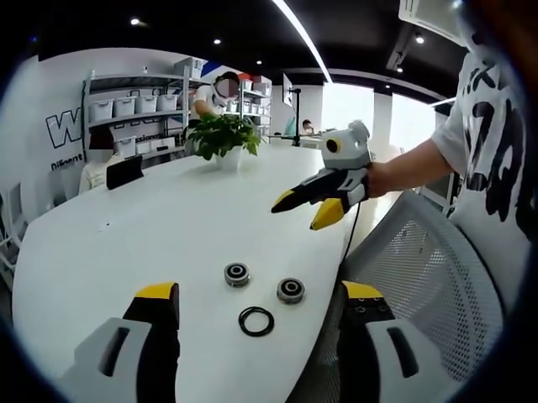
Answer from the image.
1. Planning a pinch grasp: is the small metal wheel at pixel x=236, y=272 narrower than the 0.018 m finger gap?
No
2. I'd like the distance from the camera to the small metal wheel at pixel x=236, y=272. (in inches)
Around 10.5 in.
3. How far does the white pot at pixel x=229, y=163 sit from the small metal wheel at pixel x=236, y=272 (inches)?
About 28.1 in apart.
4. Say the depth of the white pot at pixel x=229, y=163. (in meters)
The camera is 0.888 m from the white pot at pixel x=229, y=163.
